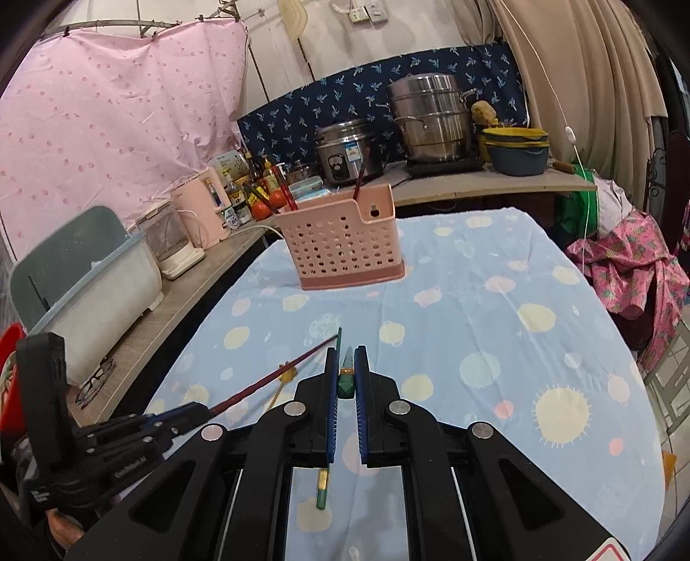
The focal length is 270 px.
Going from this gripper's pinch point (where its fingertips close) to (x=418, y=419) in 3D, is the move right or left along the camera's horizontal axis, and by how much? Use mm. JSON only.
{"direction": "right", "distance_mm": 20}

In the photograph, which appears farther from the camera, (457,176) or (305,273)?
(457,176)

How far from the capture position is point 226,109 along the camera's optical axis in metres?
1.021

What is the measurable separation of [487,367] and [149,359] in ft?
1.730

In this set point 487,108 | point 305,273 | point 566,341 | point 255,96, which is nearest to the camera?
point 566,341

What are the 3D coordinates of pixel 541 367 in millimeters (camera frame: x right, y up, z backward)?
(204, -82, -218)

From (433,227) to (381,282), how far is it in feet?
0.701

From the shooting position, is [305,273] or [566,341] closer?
[566,341]

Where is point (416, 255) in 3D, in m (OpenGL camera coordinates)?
(0.126, 0.063, -0.469)

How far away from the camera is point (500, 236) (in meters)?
0.448

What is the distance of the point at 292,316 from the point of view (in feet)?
1.358

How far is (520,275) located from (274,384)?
0.381m

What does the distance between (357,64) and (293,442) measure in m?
1.461

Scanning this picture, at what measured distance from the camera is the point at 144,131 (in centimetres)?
63.9

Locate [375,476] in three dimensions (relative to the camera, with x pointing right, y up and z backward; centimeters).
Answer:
(2.5, -16.2, -19.2)

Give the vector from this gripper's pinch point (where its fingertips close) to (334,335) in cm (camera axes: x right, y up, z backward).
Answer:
(-1.7, -2.4, -22.5)

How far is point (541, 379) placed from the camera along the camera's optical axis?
208 mm

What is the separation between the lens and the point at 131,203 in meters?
0.642

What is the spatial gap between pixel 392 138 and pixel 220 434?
131.6 centimetres

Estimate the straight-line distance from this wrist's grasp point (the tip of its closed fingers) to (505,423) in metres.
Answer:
0.177

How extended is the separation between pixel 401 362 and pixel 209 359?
0.298m

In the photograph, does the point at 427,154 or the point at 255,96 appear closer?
the point at 427,154

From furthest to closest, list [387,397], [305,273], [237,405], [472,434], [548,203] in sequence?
[548,203], [305,273], [237,405], [387,397], [472,434]

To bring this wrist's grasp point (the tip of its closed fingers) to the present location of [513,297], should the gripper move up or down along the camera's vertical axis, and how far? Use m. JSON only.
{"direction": "up", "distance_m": 0.027}

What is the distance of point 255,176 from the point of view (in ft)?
3.804

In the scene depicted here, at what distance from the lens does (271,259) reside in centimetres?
61.6

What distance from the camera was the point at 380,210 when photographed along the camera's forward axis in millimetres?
428
